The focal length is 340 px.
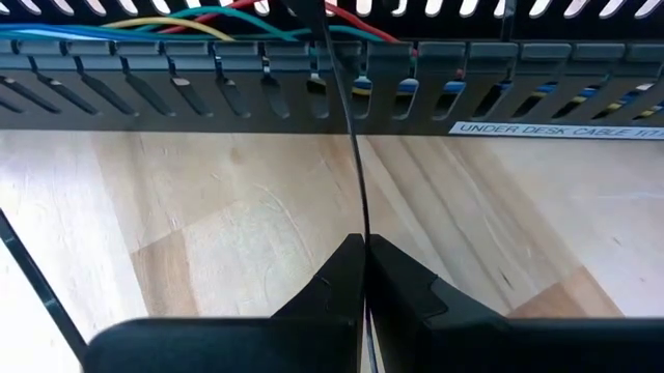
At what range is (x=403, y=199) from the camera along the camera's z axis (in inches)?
5.22

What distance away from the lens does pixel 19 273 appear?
0.12 meters

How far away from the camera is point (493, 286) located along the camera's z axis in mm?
121

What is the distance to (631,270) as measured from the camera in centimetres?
12.3

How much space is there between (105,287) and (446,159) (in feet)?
0.46

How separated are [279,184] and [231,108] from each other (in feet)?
0.11

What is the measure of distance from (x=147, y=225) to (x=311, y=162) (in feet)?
0.23

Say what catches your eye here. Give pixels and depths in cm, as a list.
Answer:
- ziptie (357,159): 13.8 cm

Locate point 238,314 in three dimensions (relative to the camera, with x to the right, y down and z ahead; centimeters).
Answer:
(-3.4, 4.4, 11.8)

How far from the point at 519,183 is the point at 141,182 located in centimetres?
15.3

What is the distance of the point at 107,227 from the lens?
129mm

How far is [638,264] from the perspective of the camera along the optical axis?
0.12 m

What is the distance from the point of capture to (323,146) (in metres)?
0.14

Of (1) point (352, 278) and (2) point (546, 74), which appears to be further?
(2) point (546, 74)

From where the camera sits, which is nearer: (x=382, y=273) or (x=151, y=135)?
(x=382, y=273)

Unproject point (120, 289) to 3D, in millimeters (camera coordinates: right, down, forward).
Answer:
(-78, 36, 121)

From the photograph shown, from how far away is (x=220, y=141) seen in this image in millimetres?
143

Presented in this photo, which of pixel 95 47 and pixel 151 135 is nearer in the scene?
pixel 95 47
